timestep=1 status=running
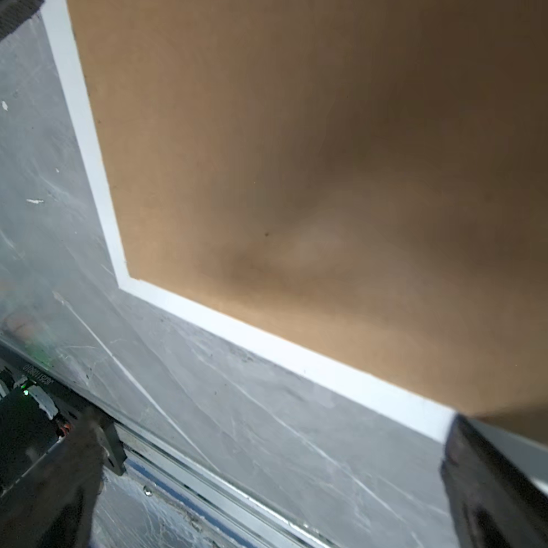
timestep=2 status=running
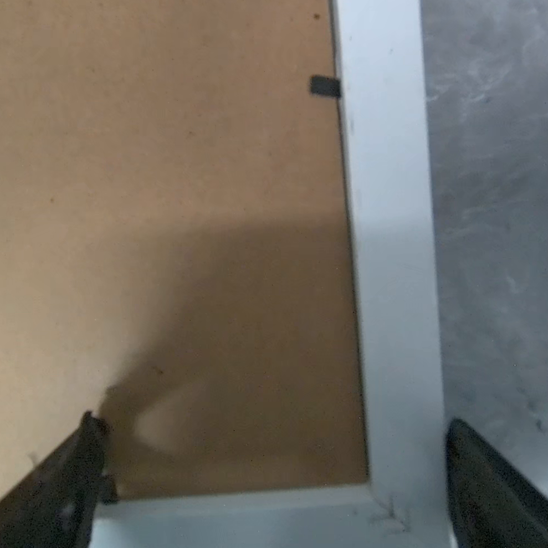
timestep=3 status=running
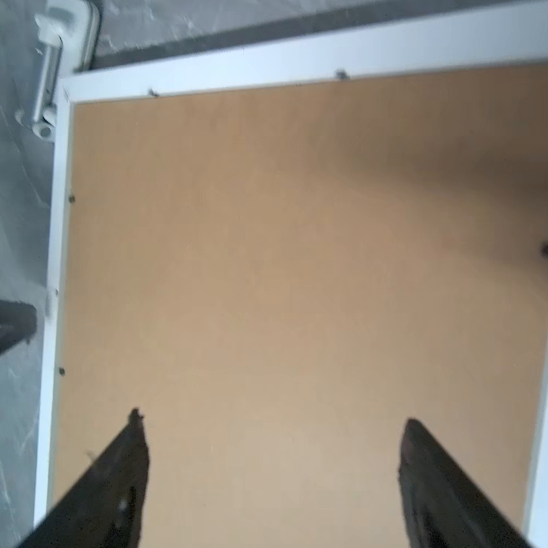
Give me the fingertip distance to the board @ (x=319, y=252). 112 millimeters
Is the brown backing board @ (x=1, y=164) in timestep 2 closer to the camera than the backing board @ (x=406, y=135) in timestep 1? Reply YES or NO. NO
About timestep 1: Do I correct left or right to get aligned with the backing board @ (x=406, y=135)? right
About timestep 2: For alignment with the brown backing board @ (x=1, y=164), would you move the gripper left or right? left
